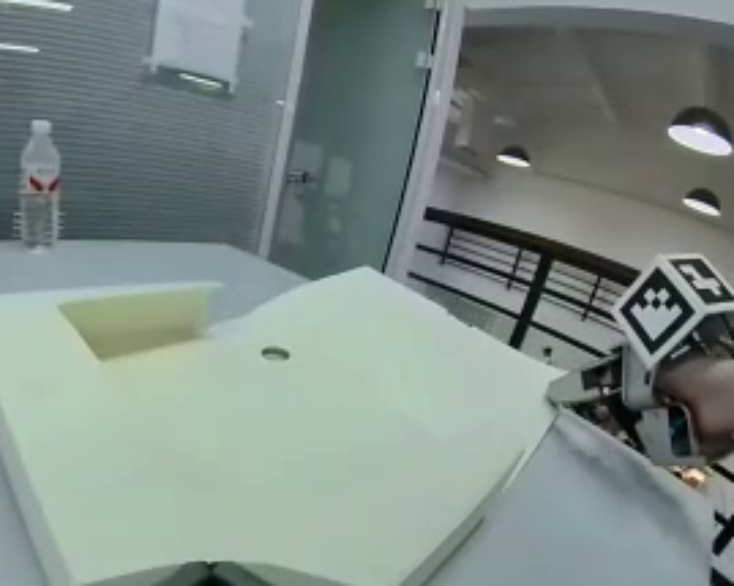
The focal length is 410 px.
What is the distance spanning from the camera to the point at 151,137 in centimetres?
118.6

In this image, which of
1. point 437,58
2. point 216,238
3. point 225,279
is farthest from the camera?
point 437,58

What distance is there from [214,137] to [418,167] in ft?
3.96

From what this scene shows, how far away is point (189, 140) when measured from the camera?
1294 millimetres

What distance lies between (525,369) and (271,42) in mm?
1447

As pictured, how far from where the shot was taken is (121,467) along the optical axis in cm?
12.1

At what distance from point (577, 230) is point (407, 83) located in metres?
3.46

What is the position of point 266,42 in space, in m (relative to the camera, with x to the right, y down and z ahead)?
(-0.303, -0.925, 1.402)

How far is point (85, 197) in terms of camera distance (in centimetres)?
107.0

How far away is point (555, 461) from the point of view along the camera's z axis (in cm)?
37.1

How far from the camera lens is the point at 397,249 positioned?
2.35 meters

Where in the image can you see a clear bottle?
[36, 183]

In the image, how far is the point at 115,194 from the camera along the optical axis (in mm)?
1144

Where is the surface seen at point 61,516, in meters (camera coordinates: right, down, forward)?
(-0.090, 0.069, 0.089)

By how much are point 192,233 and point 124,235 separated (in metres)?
0.26

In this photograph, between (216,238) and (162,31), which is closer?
(162,31)

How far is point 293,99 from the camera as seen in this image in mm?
1556

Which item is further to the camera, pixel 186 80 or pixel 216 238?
pixel 216 238
